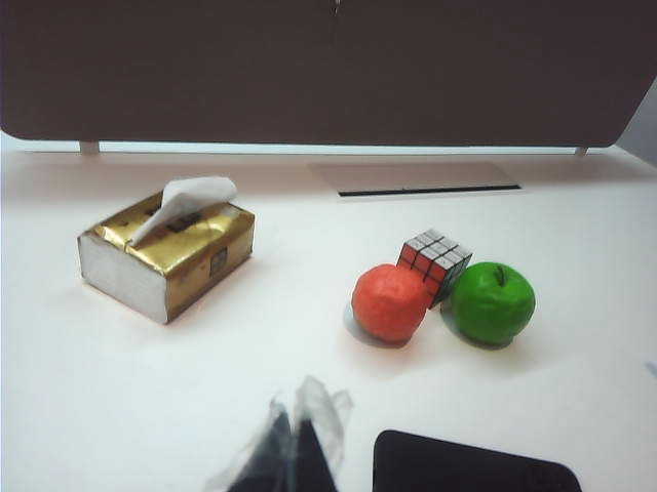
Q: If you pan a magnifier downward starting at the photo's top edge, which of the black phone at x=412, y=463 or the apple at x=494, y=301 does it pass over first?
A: the apple
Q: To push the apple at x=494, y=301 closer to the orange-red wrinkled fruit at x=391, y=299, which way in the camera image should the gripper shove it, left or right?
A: left
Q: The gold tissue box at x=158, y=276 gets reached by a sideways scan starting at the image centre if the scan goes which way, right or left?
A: left
